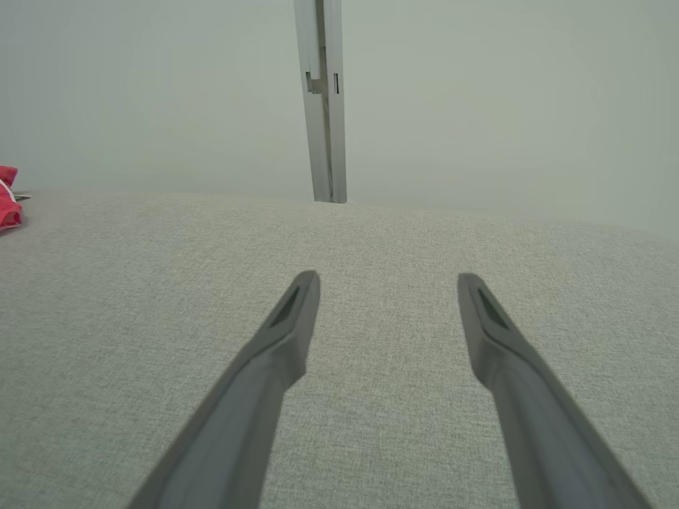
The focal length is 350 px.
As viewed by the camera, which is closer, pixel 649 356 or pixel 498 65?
pixel 649 356

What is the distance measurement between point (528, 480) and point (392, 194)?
733 mm

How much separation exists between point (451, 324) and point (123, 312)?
25.8 centimetres

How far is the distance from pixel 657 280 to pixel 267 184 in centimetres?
71.9

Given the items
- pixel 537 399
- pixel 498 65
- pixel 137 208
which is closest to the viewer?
pixel 537 399

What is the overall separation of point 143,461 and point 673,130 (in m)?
0.895

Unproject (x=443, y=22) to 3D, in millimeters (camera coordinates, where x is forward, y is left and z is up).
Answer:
(580, -180, 402)

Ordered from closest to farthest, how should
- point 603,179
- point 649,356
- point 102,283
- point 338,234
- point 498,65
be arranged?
point 649,356 → point 102,283 → point 338,234 → point 498,65 → point 603,179

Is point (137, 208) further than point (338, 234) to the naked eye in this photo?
Yes

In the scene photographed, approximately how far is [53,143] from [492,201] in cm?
103.4

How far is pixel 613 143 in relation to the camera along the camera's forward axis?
2.003 ft

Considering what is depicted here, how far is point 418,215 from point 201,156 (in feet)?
1.885

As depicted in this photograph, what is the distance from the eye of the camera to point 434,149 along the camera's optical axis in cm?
69.4

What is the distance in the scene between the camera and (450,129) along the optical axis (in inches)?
26.23

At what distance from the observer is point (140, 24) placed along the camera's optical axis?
0.690 m

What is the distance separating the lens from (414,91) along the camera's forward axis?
2.120ft

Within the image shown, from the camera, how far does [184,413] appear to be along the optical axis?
0.711 feet

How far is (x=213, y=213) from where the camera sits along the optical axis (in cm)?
44.9

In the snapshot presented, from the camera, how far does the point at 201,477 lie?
5.6 cm

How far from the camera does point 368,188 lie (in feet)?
2.528

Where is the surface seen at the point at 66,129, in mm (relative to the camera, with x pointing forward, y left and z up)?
(847, 628, 291)

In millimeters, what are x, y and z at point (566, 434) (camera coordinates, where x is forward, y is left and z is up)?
(57, -40, -32)

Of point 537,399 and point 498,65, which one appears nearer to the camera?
point 537,399
